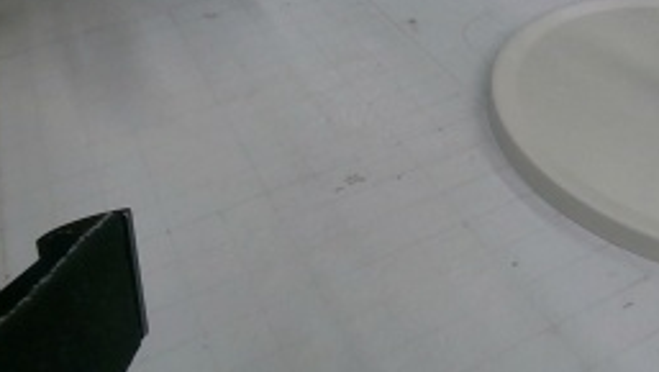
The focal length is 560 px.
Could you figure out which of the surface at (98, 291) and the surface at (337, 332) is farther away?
My answer is the surface at (337, 332).
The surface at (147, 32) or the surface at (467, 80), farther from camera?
The surface at (147, 32) is further away.
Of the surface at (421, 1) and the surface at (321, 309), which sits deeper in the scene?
the surface at (421, 1)
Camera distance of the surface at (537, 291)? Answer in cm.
About 21.6 cm from the camera.
